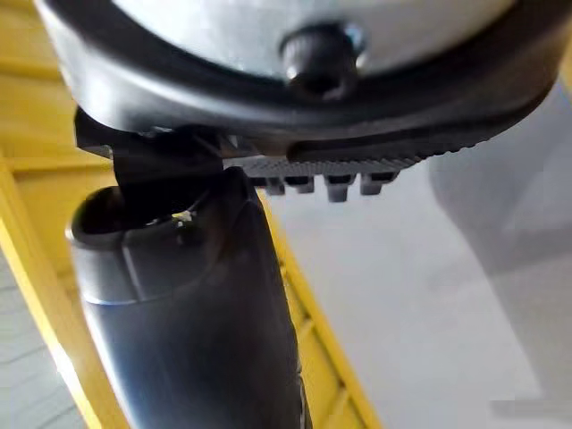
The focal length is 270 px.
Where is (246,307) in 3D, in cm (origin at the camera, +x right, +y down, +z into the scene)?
(-1.1, 2.1, 6.4)

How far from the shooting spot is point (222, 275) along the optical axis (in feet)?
0.197

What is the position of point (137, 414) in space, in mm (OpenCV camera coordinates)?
(-36, 45, 62)

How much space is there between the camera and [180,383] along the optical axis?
6.0 cm

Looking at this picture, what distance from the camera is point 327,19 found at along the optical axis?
0.045m

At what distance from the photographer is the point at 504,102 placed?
0.061 m

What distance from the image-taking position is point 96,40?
45 millimetres

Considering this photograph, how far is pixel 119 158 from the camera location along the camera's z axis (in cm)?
6.4

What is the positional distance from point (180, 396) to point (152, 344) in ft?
0.046

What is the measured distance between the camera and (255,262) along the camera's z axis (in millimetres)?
66

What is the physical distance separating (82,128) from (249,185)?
4.5 centimetres

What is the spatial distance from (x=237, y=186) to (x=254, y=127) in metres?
0.016

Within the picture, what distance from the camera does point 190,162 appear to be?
0.064m

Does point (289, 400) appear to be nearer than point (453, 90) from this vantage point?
No

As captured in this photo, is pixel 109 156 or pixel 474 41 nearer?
pixel 474 41

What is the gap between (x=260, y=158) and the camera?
77mm

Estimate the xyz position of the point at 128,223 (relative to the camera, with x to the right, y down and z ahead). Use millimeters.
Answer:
(-38, 1, 63)

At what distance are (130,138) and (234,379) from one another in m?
0.062

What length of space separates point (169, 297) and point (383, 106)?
6.2 cm

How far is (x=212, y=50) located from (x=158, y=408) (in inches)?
3.00
